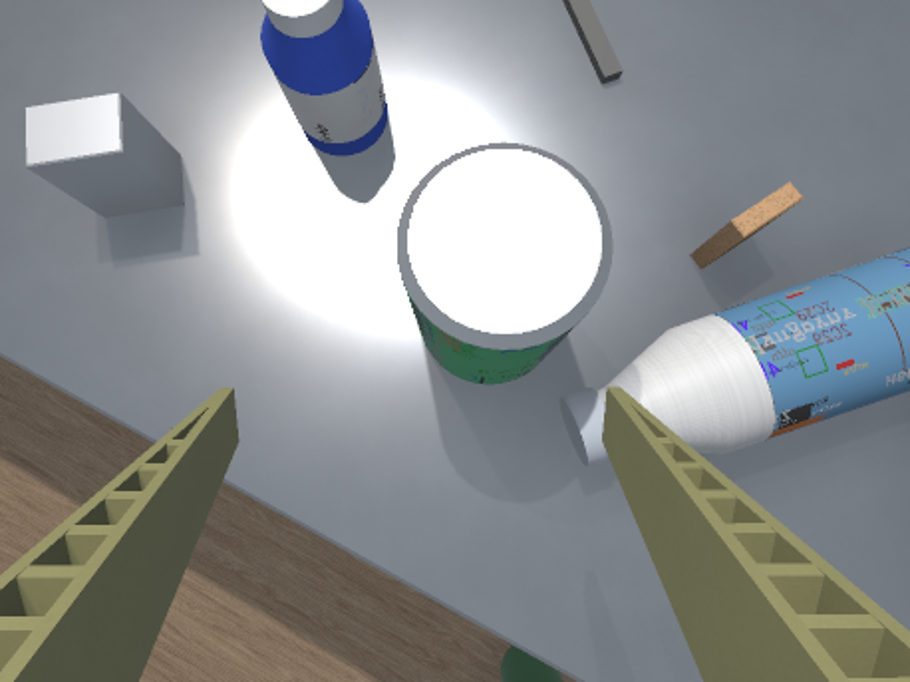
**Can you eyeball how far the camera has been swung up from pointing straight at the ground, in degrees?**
9°

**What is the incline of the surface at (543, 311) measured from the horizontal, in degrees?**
0°

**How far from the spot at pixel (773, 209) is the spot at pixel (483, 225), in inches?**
5.6 inches

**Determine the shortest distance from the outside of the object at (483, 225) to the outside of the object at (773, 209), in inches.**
2.7 inches

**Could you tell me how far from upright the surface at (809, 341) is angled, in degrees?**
81°

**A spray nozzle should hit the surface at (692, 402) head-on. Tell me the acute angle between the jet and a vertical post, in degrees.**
24°

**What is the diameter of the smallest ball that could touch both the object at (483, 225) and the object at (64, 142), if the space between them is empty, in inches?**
5.1 inches

